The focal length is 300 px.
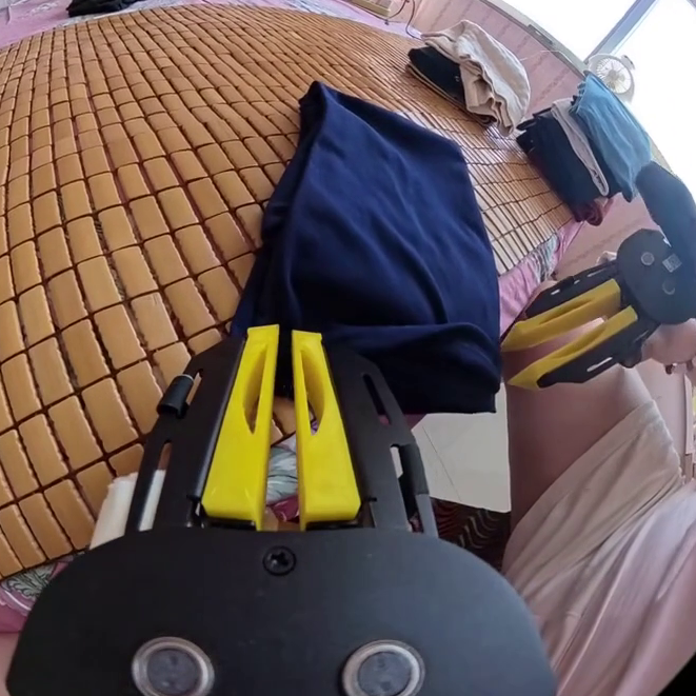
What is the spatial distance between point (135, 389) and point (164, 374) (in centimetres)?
1.9

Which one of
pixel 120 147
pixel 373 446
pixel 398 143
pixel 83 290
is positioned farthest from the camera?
pixel 398 143

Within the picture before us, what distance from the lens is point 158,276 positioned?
0.525 feet

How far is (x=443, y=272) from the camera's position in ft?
0.847

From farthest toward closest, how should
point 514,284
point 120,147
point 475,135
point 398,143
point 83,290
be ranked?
point 475,135
point 514,284
point 398,143
point 120,147
point 83,290

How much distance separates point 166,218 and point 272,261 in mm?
88

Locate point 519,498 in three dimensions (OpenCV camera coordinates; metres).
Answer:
(0.190, 0.160, 0.273)

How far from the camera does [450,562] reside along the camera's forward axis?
0.051m

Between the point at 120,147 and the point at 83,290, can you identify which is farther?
the point at 120,147

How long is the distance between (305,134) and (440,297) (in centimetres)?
20.6

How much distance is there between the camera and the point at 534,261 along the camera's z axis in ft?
1.323

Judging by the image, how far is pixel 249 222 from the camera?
7.93 inches

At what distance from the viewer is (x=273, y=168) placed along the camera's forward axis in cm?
22.8

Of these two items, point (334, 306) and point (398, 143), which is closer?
point (334, 306)

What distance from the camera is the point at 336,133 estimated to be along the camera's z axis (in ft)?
0.741

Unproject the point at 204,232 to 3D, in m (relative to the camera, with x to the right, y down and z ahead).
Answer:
(-0.100, -0.083, 0.184)

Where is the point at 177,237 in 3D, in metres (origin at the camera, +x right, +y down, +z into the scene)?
(-0.116, -0.077, 0.173)

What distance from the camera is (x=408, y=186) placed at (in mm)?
276

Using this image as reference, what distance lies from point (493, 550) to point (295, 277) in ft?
1.087

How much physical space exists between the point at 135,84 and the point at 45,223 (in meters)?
0.225

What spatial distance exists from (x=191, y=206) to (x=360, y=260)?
13.3cm

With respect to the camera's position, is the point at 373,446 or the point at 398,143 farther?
the point at 398,143

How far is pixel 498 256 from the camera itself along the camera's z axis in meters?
0.333
